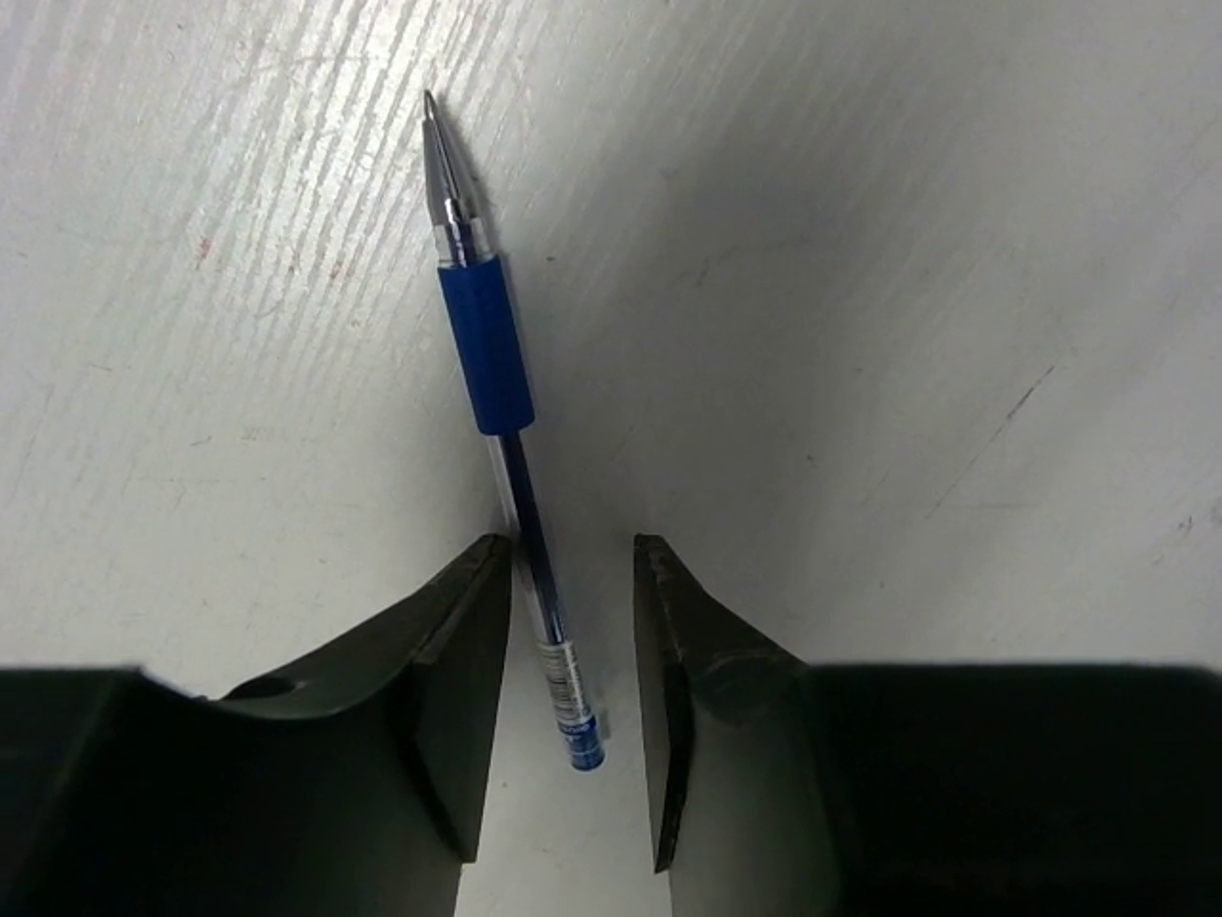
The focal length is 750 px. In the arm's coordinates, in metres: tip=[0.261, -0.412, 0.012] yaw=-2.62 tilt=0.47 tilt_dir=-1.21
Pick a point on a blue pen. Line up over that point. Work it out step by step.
Blue pen: pixel (472, 277)
Spot straight below the gripper: (569, 550)
Offset right in the picture ≈ -0.014 m
Offset up in the picture ≈ 0.055 m
Picture right, in the arm's axes = (cos(yaw), sin(yaw)) = (cos(-2.62), sin(-2.62)) = (-0.867, -0.498)
Picture up, in the arm's axes = (-sin(yaw), cos(yaw)) = (0.498, -0.867)
Move = offset right · picture right + offset up · picture up = -0.014 · (-0.867, -0.498) + 0.055 · (0.498, -0.867) = (0.040, -0.041) m
Goal = tip + move = (0.261, -0.412) + (0.040, -0.041) = (0.301, -0.453) m
Length of the move = √(0.040² + (-0.041)²) = 0.057 m
Lined up to begin with (within 0.02 m)? 0.057 ≥ 0.02, so no
